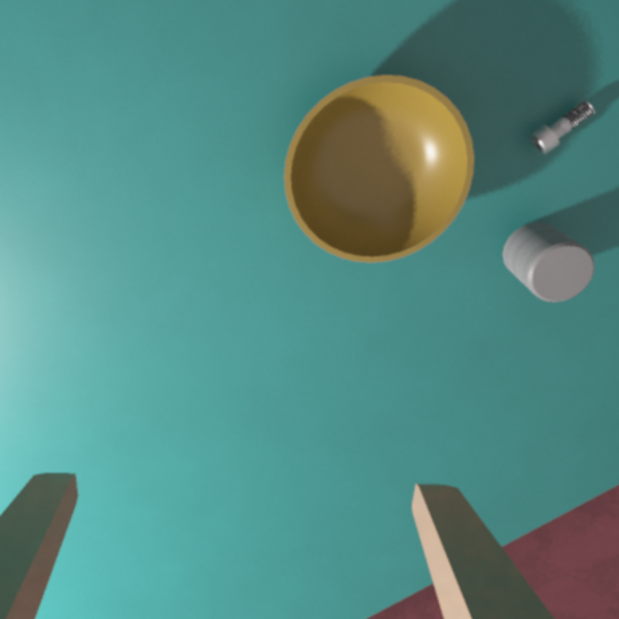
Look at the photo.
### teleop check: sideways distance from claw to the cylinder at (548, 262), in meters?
0.141 right

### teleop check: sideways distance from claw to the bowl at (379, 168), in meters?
0.062 right

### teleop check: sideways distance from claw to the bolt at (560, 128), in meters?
0.145 right

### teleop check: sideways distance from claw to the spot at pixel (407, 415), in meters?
0.095 right

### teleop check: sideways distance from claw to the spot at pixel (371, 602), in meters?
0.087 right

